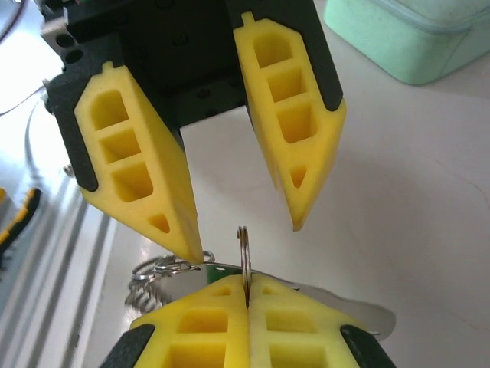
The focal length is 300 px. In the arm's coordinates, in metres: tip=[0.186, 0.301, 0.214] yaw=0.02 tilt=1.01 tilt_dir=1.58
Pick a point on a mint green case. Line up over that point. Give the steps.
Mint green case: pixel (419, 40)
Going straight down, the gripper lands at: (243, 340)
Offset right in the picture ≈ 0.220 m
Offset up in the picture ≈ 0.333 m
Picture right, in the arm's axes = (cos(yaw), sin(yaw)) = (cos(0.02), sin(0.02)) = (1.000, 0.020)
Picture up, in the arm's axes = (-sin(yaw), cos(yaw)) = (-0.020, 1.000)
Move = offset right · picture right + offset up · picture up = 0.220 · (1.000, 0.020) + 0.333 · (-0.020, 1.000) = (0.213, 0.337) m
New position = tip + move = (0.186, 0.301) + (0.213, 0.337) = (0.399, 0.638) m
Distance to move = √(0.213² + 0.337²) = 0.399 m
Lined up to begin with (within 0.02 m)? 0.399 ≥ 0.02, so no
